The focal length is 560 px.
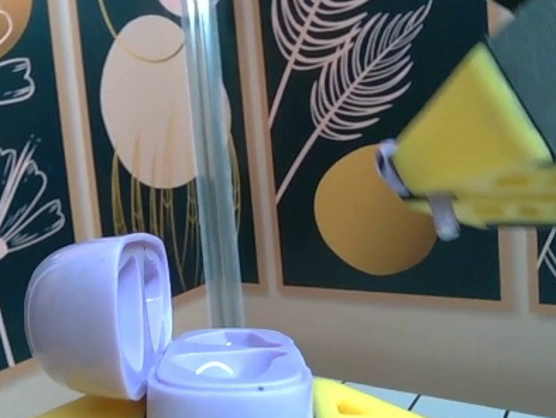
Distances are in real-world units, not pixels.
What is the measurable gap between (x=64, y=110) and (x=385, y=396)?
0.531 metres

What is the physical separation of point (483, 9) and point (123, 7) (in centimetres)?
45.7

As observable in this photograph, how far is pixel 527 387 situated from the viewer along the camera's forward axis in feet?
2.341

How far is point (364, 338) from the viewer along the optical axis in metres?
0.813

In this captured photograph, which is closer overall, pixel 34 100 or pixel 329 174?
pixel 34 100

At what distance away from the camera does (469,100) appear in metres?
0.151

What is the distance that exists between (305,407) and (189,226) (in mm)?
805

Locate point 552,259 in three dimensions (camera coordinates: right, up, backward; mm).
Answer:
(321, -59, -687)

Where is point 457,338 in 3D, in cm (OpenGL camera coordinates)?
(23.2, -16.8, -74.9)

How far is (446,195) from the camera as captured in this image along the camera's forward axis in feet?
0.543

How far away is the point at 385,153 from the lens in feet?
0.554

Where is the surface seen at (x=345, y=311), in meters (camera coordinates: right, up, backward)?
(0.096, -0.148, -0.824)

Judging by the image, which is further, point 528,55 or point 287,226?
point 287,226

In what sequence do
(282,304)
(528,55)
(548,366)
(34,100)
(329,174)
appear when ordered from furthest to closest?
(282,304) → (329,174) → (548,366) → (34,100) → (528,55)

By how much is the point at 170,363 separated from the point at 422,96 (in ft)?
2.322

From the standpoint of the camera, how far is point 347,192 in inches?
31.45

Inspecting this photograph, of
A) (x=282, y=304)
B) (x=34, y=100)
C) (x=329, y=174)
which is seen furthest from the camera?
(x=282, y=304)

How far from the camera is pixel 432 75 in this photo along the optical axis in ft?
2.363

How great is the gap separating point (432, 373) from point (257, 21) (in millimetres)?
553

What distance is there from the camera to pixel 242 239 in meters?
0.896

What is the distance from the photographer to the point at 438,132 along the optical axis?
15.7cm

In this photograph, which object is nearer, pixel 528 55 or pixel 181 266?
pixel 528 55

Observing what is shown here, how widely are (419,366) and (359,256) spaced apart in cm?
16.8
